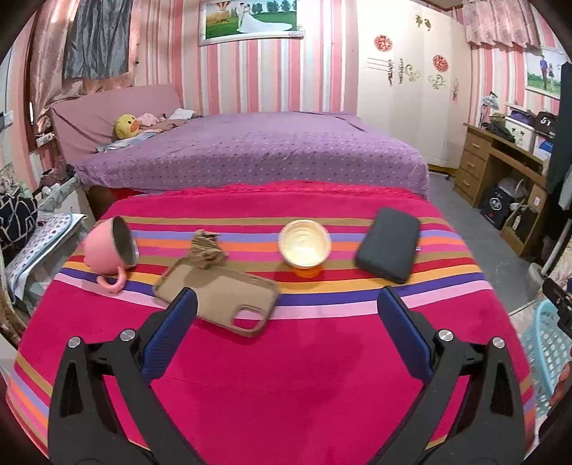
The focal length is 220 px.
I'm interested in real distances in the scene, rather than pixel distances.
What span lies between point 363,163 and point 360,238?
705 mm

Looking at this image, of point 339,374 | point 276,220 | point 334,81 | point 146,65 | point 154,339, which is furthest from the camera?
point 334,81

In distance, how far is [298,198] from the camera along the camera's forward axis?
15.05 inches

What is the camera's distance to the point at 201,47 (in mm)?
1986

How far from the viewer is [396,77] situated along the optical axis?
5.583ft

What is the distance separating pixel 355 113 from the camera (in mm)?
2015

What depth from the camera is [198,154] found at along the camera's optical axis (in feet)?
3.033

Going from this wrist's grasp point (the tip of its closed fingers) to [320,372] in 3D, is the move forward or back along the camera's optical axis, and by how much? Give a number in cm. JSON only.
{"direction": "forward", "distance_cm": 3.6}

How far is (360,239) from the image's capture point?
318 millimetres

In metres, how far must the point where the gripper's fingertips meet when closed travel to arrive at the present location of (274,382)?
0.105

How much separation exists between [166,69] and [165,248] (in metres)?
3.118

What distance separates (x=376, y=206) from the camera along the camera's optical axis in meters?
0.375

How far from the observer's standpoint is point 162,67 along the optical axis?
6.396 ft

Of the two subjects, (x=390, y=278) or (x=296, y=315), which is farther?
(x=390, y=278)

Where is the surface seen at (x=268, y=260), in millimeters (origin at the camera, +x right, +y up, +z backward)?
(-22, -42, -287)

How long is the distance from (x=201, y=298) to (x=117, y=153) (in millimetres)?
1358

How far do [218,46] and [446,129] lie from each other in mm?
2992

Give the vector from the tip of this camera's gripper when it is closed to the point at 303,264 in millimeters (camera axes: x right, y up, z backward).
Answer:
(21, -8, -121)

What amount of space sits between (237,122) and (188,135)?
0.434 meters

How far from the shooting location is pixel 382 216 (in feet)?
1.105

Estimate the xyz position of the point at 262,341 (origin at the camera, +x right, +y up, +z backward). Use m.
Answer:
(-0.023, -0.111, -0.194)

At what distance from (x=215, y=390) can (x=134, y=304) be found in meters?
0.149

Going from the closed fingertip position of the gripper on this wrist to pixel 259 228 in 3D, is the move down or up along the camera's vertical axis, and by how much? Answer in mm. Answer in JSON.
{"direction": "up", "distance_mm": 34}

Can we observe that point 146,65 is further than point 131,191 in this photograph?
Yes

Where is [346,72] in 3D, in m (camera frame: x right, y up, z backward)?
(0.766, 1.943, -2.194)

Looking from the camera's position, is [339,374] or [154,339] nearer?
[154,339]

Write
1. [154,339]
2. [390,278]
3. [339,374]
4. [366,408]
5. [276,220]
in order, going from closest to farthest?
[154,339]
[366,408]
[339,374]
[390,278]
[276,220]
